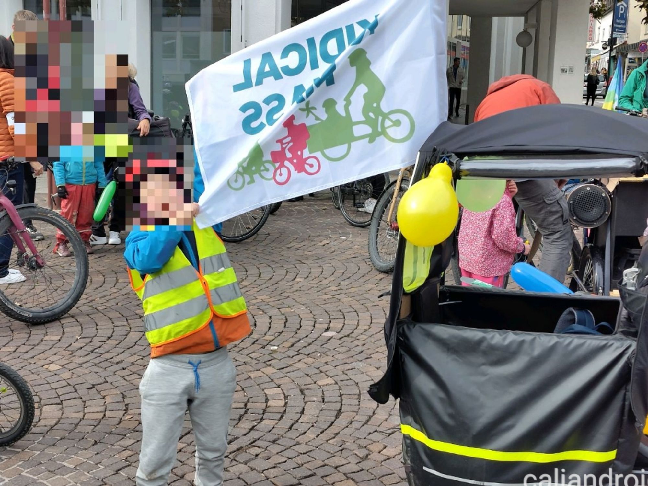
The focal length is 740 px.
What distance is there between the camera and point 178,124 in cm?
1216

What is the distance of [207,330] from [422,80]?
51.9 inches

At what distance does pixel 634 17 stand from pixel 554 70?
99.5 ft

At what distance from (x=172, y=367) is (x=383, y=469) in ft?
4.36

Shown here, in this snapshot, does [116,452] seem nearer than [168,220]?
No

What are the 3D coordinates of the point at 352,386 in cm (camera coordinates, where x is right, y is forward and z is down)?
(18, 459, 89)

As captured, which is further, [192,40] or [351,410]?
[192,40]

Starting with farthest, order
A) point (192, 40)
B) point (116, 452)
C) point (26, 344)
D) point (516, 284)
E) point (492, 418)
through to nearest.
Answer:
point (192, 40)
point (516, 284)
point (26, 344)
point (116, 452)
point (492, 418)

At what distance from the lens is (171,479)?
3.52m

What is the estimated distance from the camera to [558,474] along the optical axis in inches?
99.0

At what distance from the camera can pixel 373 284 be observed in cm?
671

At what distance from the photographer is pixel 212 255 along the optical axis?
9.71 feet

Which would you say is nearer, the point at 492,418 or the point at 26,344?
the point at 492,418

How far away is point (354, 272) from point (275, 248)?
128 cm

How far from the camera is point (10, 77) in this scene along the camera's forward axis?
6211mm

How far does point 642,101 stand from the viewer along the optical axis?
997cm

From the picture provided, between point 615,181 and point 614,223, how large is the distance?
401mm

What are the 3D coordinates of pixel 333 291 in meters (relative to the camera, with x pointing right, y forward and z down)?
(0.09, 6.53, 0.43)

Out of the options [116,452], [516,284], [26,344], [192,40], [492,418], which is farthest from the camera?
[192,40]

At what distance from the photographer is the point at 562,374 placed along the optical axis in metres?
2.53

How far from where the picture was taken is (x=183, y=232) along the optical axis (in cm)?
290

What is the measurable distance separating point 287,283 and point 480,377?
4.27 meters

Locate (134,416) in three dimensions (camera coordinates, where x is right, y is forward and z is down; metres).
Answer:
(-1.07, 4.18, 0.98)
